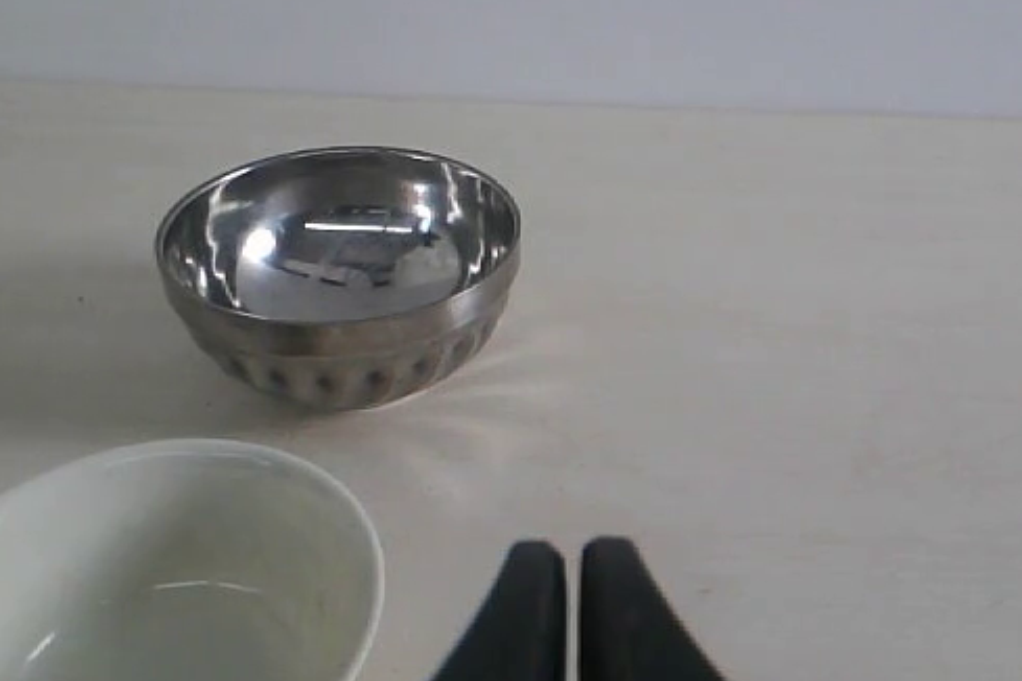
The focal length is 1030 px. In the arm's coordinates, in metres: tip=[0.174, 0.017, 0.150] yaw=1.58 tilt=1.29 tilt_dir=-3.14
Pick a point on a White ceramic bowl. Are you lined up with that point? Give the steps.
White ceramic bowl: pixel (134, 642)
Where the gripper would land, going straight down: below the image
Offset right in the image ≈ -0.127 m
Offset up in the image ≈ 0.118 m
Image right, in the arm's axes = (cos(yaw), sin(yaw)) = (cos(1.58), sin(1.58)) = (-0.009, 1.000)
Image up, in the arm's axes = (-sin(yaw), cos(yaw)) = (-1.000, -0.009)
Move = offset right · image right + offset up · image up = -0.127 · (-0.009, 1.000) + 0.118 · (-1.000, -0.009) = (-0.117, -0.128) m
Target = tip + move = (0.174, 0.017) + (-0.117, -0.128) = (0.057, -0.111) m
Distance to move = √((-0.117)² + (-0.128)²) = 0.173 m
Lined up (within 0.02 m)? 0.173 ≥ 0.02, so no
